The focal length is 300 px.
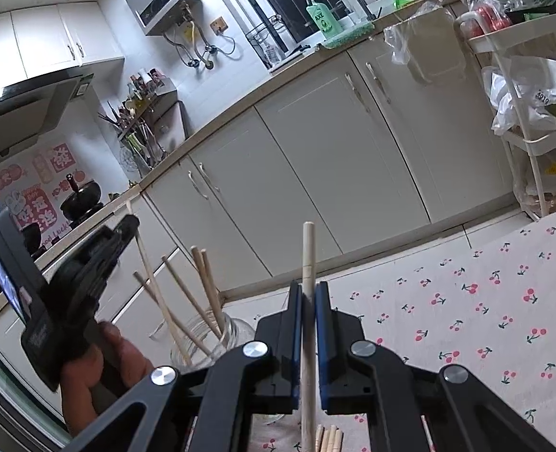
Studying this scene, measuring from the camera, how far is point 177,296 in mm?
1403

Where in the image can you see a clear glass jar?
(207, 340)

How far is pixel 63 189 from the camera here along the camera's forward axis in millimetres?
1513

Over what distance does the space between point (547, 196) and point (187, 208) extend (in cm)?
145.0

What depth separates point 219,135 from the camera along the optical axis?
1.112 metres

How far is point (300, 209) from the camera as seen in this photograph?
3.741 feet

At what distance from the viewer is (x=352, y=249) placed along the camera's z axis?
3.785ft

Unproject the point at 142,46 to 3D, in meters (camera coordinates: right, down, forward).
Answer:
(-0.966, -1.204, 1.590)

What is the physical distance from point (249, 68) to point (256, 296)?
1259mm

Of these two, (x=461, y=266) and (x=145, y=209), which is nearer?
(x=461, y=266)

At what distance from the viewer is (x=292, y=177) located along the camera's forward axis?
42.67 inches

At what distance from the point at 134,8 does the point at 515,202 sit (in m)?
2.248

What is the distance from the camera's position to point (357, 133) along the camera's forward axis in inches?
36.03

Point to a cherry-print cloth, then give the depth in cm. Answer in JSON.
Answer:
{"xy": [523, 331], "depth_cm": 16.8}

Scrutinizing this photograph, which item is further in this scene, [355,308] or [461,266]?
[355,308]

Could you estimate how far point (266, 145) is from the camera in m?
1.059

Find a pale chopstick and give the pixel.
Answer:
(308,264)

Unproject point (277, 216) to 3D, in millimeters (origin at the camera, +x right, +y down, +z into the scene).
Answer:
(-1, -40, 1200)

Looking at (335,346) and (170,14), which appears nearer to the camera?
(335,346)

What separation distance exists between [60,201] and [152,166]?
68.7 cm
